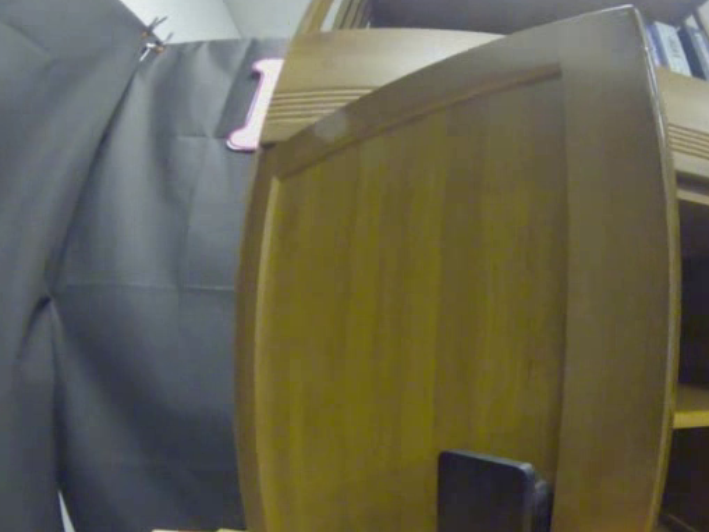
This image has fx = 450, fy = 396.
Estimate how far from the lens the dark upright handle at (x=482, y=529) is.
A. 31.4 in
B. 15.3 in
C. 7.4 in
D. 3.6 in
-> D
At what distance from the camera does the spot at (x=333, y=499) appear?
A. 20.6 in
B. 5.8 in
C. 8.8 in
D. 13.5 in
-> B
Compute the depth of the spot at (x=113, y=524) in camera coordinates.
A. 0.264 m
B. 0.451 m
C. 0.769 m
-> B
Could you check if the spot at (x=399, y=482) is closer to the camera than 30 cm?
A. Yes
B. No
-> A
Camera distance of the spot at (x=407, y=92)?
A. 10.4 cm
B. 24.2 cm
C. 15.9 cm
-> C
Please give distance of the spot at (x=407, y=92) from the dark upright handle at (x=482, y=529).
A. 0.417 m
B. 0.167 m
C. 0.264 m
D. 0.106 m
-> B
